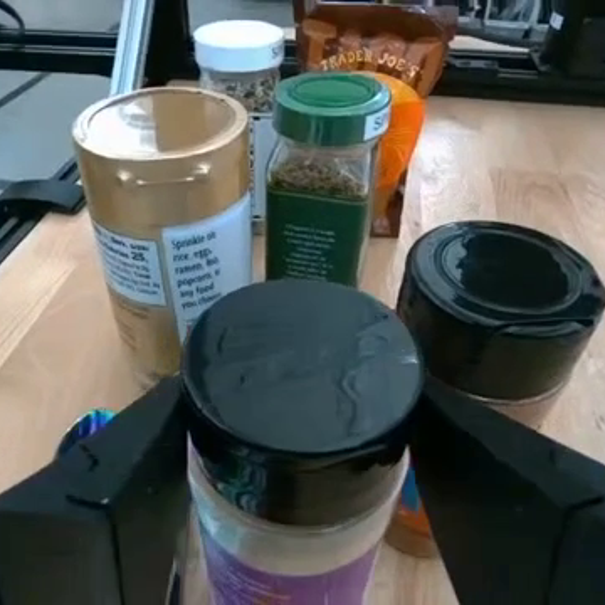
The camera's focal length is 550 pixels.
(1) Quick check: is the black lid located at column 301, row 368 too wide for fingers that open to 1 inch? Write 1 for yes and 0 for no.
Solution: 1
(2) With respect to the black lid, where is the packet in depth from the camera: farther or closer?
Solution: Farther.
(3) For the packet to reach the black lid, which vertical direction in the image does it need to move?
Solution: Down.
